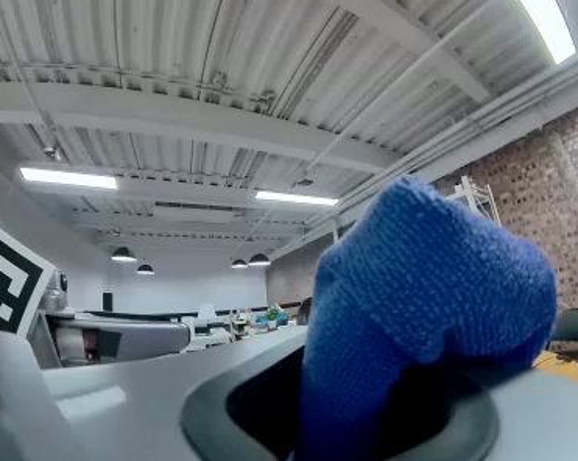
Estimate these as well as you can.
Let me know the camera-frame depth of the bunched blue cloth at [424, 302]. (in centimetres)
6 centimetres or so.
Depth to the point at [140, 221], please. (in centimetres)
The point at [140, 221] sits about 464 centimetres away.
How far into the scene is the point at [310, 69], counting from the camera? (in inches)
I'd estimate 68 inches.
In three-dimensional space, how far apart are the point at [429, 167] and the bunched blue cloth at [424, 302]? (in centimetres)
Around 322 centimetres.
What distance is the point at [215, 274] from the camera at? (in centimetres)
That's 494 centimetres.
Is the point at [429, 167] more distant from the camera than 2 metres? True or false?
True
